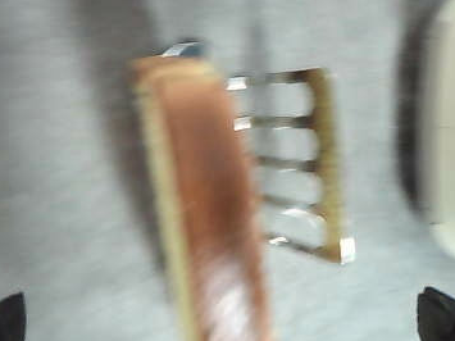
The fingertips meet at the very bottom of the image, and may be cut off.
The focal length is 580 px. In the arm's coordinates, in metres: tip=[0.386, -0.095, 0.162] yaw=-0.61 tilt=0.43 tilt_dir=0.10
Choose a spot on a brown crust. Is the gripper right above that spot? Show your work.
Brown crust: pixel (212, 168)
Where the gripper would land: (215, 319)
Gap right in the picture ≈ 0.000 m
Gap up in the picture ≈ 0.034 m
Picture right, in the arm's axes = (cos(yaw), sin(yaw)) = (cos(-0.61), sin(-0.61)) = (0.820, -0.573)
Picture up, in the arm's axes = (-sin(yaw), cos(yaw)) = (0.573, 0.820)
Move = gap right × picture right + gap up × picture up = 0.000 × (0.820, -0.573) + 0.034 × (0.573, 0.820) = (0.019, 0.028) m
Goal = tip + move = (0.386, -0.095) + (0.019, 0.028) = (0.405, -0.067) m
Length of the move = √(0.019² + 0.028²) = 0.034 m
Lined up (within 0.02 m)? 0.034 ≥ 0.02, so no
